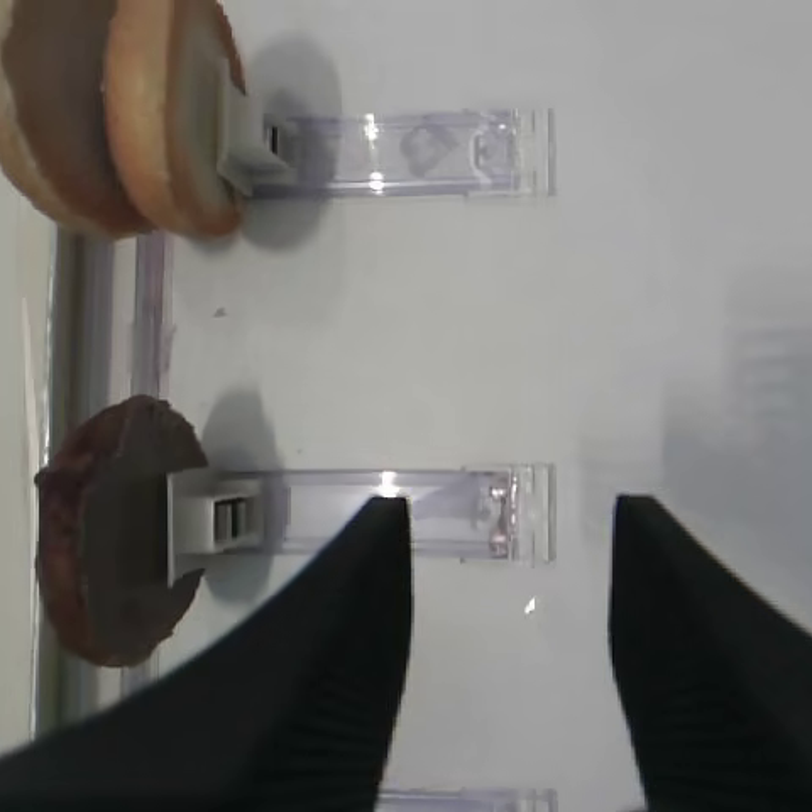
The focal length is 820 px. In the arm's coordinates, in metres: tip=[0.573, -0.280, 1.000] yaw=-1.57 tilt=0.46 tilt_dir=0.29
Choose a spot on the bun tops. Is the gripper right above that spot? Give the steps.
Bun tops: pixel (127, 110)
Spot straight below the gripper: (580, 475)
Error right in the image: about -0.137 m
Error up in the image: about 0.116 m
Image right, in the arm's axes = (cos(yaw), sin(yaw)) = (cos(-1.57), sin(-1.57)) = (0.001, -1.000)
Image up, in the arm's axes = (-sin(yaw), cos(yaw)) = (1.000, 0.001)
Move = error right * image right + error up * image up = -0.137 * (0.001, -1.000) + 0.116 * (1.000, 0.001) = (0.116, 0.137) m
Goal = tip + move = (0.573, -0.280) + (0.116, 0.137) = (0.689, -0.143) m
Distance to move = sqrt(0.116^2 + 0.137^2) = 0.180 m
Lined up (within 0.02 m)? 0.180 >= 0.02, so no
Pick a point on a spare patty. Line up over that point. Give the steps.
Spare patty: pixel (110, 533)
Spot straight below the gripper: (580, 475)
Error right in the image: about -0.148 m
Error up in the image: about -0.016 m
Image right, in the arm's axes = (cos(yaw), sin(yaw)) = (cos(-1.57), sin(-1.57)) = (0.001, -1.000)
Image up, in the arm's axes = (-sin(yaw), cos(yaw)) = (1.000, 0.001)
Move = error right * image right + error up * image up = -0.148 * (0.001, -1.000) + (-0.016) * (1.000, 0.001) = (-0.016, 0.148) m
Goal = tip + move = (0.573, -0.280) + (-0.016, 0.148) = (0.557, -0.132) m
Distance to move = sqrt((-0.016)^2 + 0.148^2) = 0.149 m
Lined up before the move (within 0.02 m)? 0.149 >= 0.02, so no
